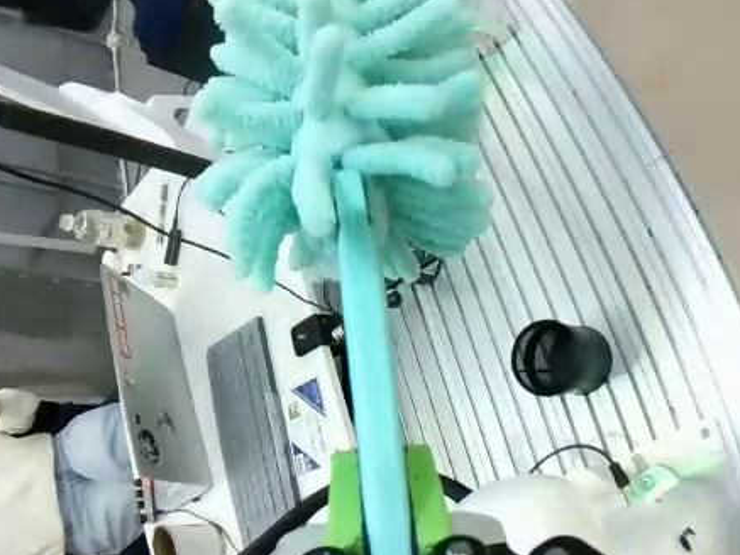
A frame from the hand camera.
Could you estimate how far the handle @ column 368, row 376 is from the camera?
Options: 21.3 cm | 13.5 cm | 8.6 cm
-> 13.5 cm
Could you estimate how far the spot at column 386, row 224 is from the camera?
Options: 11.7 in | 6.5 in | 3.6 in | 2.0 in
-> 6.5 in
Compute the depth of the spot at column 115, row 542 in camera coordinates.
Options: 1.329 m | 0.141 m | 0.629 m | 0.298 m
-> 1.329 m
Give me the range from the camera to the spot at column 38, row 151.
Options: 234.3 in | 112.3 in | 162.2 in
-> 112.3 in
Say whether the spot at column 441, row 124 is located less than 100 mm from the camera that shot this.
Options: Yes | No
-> No
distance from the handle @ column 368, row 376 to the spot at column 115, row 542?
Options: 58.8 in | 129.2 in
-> 58.8 in
